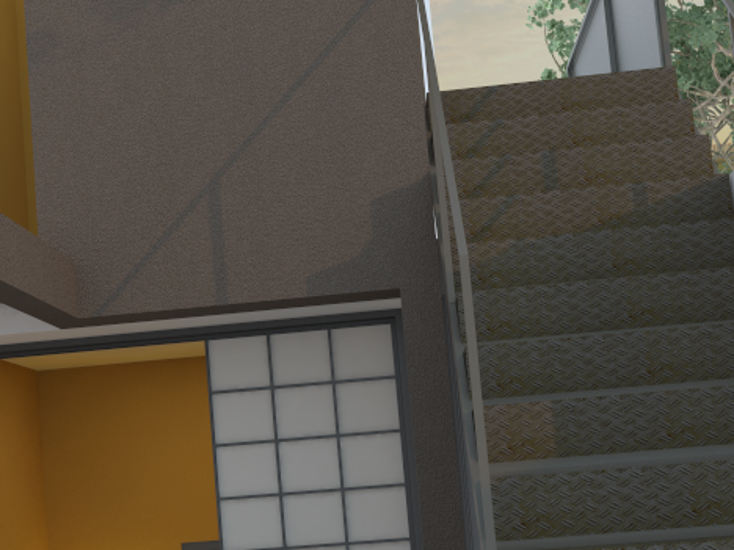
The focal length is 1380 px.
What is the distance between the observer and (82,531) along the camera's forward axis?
932 centimetres

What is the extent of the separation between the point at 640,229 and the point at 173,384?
4889mm

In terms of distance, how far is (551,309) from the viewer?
16.4 feet

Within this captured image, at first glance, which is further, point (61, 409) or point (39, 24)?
point (61, 409)

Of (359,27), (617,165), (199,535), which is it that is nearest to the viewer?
(617,165)

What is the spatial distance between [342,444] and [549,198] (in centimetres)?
179

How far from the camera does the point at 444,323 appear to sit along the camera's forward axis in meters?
6.31

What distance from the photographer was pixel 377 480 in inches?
261

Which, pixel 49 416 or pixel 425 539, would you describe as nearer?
pixel 425 539

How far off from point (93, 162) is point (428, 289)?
5.22 ft

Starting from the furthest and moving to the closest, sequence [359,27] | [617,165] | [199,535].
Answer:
1. [199,535]
2. [359,27]
3. [617,165]

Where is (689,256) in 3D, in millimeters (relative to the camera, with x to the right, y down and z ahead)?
(1188, -66, 5246)

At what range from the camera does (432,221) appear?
19.8ft

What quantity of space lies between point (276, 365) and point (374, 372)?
48 cm

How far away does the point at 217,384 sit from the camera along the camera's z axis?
6.74 metres

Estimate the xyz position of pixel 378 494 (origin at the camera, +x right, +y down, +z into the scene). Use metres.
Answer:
(0.06, 1.06, 6.63)

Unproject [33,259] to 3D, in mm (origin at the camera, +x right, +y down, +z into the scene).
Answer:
(-1310, -63, 5373)

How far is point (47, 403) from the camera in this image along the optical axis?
31.1ft

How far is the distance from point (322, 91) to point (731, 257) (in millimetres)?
1930

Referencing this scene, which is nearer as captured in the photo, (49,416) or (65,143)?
(65,143)

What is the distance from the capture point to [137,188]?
610 centimetres

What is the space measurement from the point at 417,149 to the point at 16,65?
4670 mm

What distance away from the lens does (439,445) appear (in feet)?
19.3
